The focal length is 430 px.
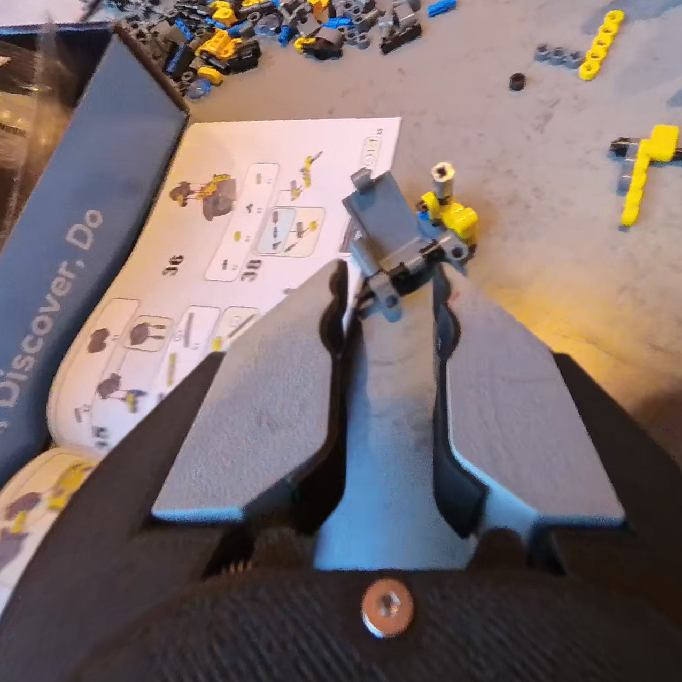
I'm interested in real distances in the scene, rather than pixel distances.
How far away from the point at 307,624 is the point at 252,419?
0.037 metres

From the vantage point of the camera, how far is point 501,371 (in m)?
0.086

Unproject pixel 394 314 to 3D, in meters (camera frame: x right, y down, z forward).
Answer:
(0.024, -0.012, 0.178)

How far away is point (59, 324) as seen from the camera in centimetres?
21.0

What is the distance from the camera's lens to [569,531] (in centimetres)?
6.0

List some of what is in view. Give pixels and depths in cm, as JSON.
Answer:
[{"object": "open instruction booklet", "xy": [268, 210], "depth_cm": 21.6}]

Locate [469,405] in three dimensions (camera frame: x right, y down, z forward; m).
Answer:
(0.025, 0.012, 0.080)

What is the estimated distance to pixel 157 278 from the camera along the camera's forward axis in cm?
21.9

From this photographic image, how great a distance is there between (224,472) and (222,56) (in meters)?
0.273

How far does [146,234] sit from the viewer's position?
236mm

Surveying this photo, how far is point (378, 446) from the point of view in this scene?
0.168 meters

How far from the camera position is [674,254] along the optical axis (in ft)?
0.483

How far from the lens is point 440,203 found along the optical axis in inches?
6.42

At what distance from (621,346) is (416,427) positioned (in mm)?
81

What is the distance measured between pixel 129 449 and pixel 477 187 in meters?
0.167
